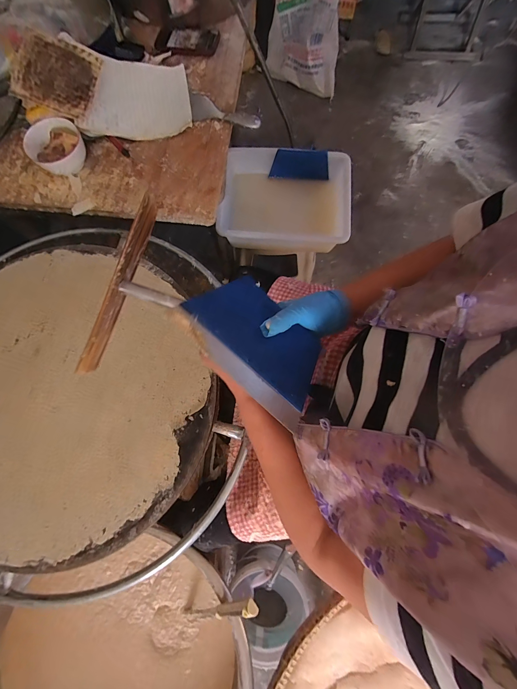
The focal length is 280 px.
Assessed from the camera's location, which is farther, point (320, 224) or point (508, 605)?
point (320, 224)

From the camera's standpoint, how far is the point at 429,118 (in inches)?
49.18

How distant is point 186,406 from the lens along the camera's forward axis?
0.504 meters

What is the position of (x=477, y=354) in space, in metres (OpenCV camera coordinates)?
(0.165, 0.007, 0.213)

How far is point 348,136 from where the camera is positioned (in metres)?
1.360

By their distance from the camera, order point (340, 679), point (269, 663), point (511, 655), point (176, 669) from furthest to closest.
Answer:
point (269, 663), point (176, 669), point (340, 679), point (511, 655)

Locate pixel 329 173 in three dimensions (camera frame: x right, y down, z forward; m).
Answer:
(0.208, -0.504, 0.830)

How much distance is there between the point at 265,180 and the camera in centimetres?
87.9

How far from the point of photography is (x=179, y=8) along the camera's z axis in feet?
2.376

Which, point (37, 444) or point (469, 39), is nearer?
point (37, 444)

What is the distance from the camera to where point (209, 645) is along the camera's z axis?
0.642 meters

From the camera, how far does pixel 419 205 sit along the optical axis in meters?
1.182

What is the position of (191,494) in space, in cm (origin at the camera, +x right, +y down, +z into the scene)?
(-15.9, 35.9, 67.3)

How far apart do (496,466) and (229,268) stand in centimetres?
102.4

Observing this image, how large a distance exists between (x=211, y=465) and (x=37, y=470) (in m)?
0.451

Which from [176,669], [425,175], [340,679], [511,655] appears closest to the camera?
[511,655]

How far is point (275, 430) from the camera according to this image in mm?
350

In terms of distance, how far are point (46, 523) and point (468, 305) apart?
0.657 m

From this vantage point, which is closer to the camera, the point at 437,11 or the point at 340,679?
the point at 340,679

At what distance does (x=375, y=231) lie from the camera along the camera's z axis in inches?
46.20

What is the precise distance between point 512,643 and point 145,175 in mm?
838

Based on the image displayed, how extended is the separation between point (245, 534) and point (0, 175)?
951 mm

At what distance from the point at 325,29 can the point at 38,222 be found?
1466 mm
